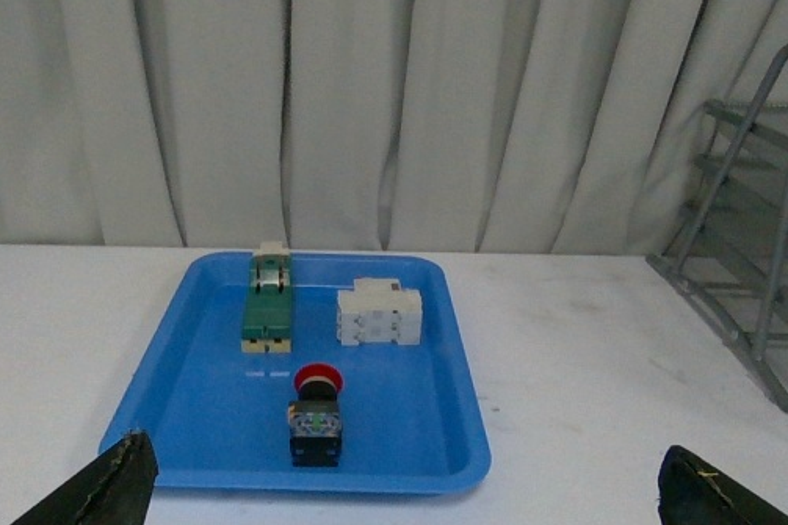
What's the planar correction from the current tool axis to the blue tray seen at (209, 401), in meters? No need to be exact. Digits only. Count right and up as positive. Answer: (-0.12, -0.25)
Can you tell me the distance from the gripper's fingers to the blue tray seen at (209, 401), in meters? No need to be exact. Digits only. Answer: 0.43
